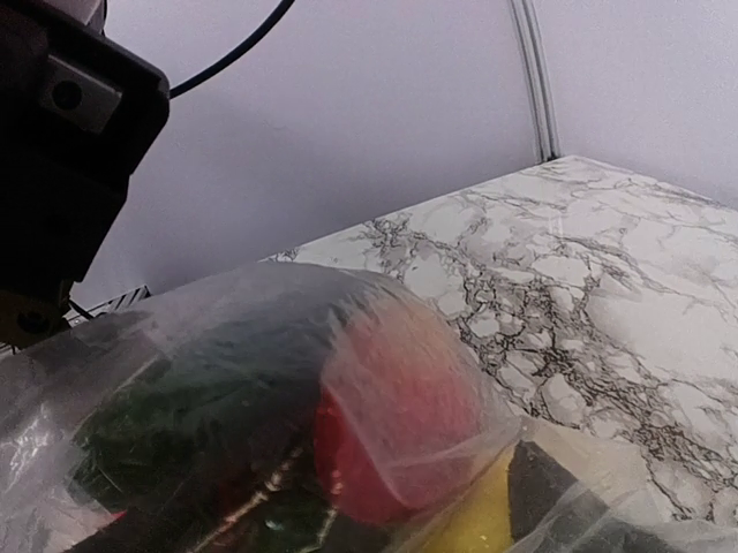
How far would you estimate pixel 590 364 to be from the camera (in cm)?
21.7

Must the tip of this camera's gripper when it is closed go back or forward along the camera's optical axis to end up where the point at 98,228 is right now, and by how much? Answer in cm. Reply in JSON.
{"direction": "back", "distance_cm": 2.6}

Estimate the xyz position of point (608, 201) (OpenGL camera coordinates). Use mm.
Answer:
(290, 85, -397)

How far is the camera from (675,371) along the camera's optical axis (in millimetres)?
185

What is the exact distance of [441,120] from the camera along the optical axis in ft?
1.929

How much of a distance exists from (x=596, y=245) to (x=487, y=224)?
133 millimetres

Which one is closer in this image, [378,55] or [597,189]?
[597,189]

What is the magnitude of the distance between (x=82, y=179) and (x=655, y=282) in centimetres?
34.8

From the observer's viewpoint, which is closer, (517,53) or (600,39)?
(600,39)

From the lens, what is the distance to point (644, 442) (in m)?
0.157

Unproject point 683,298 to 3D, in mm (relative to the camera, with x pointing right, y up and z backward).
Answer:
(242, -19, -229)

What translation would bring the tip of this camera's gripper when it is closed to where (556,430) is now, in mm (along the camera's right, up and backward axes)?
(106, -34, -94)

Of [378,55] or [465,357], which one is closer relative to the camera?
[465,357]

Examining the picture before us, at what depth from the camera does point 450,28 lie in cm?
53.1

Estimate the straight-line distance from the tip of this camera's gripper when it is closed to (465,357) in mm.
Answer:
179

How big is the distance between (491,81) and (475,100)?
0.157ft

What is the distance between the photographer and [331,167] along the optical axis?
1.879 ft

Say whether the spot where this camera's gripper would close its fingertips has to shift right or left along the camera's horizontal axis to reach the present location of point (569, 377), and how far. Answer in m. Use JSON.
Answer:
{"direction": "right", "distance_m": 0.127}

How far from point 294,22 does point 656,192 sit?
1.717 feet

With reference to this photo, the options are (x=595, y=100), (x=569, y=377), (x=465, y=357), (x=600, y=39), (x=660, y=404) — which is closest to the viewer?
(x=660, y=404)

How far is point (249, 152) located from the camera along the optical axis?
0.535 metres

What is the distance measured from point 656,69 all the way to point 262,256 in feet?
2.011

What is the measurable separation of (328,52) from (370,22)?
80mm

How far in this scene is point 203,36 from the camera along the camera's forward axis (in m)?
0.453

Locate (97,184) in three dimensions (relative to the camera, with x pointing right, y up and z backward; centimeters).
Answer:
(-4.9, 1.7, -6.2)

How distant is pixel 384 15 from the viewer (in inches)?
19.75

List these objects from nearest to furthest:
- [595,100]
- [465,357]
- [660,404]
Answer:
[660,404] → [465,357] → [595,100]
